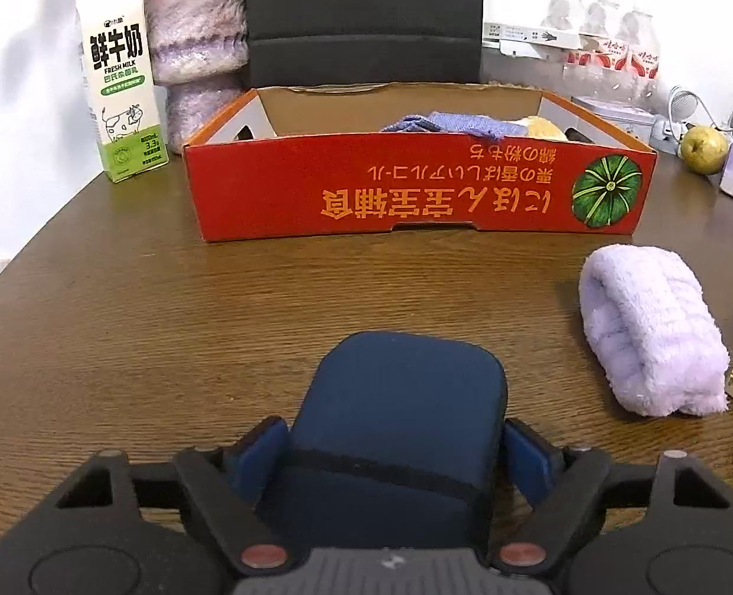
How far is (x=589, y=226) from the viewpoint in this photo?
287mm

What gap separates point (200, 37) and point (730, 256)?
1.790 ft

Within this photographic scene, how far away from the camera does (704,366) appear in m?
0.136

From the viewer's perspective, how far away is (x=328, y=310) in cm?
22.6

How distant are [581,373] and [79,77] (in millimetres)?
701

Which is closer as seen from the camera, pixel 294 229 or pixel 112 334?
pixel 112 334

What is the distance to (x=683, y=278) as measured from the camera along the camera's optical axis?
16.8cm

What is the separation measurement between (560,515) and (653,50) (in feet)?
2.203

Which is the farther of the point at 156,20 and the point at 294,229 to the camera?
the point at 156,20

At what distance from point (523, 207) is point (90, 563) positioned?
291 millimetres

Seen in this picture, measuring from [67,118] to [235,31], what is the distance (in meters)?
0.331

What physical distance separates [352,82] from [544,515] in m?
0.460

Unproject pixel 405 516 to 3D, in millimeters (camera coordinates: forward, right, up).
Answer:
(113, 10, -62)

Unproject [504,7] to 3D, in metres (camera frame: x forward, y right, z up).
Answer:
(0.478, 0.178, 0.395)

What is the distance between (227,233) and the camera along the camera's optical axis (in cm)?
28.4

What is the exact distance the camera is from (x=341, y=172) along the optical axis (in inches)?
10.25

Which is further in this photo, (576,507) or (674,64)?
(674,64)

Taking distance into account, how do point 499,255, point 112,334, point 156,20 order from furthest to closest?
1. point 156,20
2. point 499,255
3. point 112,334

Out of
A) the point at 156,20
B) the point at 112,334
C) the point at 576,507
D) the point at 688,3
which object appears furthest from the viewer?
the point at 688,3

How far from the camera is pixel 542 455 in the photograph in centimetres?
10.7

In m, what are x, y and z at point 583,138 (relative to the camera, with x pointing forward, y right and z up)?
(0.351, 0.197, 0.149)

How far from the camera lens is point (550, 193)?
27.0cm

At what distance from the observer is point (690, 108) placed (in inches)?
19.07
